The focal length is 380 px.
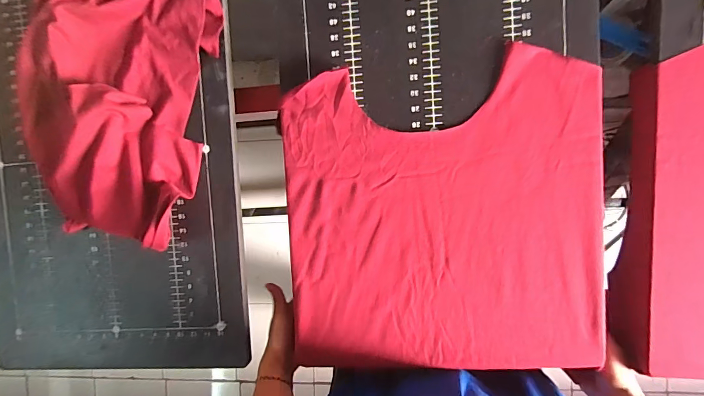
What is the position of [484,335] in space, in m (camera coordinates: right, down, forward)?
(0.174, 0.180, 0.488)

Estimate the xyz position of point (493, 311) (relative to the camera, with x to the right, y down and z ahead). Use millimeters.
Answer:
(184, 147, 485)

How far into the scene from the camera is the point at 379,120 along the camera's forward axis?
1.641 ft

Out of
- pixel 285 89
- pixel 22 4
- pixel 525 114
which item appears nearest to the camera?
pixel 525 114

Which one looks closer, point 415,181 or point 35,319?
point 415,181

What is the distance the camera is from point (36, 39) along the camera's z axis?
1.750 ft

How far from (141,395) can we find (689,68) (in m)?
2.04

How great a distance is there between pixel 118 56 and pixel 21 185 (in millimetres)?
246

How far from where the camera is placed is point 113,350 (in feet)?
1.87

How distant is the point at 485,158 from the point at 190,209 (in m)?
0.41

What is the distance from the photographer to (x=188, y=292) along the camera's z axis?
0.55 meters

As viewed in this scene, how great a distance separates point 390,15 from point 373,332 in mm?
413

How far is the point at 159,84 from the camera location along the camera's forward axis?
1.765 feet

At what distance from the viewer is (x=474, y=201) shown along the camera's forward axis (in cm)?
48.5

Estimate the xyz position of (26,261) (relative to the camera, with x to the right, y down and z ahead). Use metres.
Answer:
(-0.492, 0.098, 0.581)

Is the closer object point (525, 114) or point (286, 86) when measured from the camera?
point (525, 114)

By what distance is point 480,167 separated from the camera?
18.97 inches

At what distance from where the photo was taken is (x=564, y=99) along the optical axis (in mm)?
469

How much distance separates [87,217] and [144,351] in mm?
210

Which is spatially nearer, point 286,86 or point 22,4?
point 286,86

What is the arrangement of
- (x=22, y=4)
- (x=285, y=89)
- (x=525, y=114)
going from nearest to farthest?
(x=525, y=114)
(x=285, y=89)
(x=22, y=4)

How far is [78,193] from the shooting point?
52.2 cm

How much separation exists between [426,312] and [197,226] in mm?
338
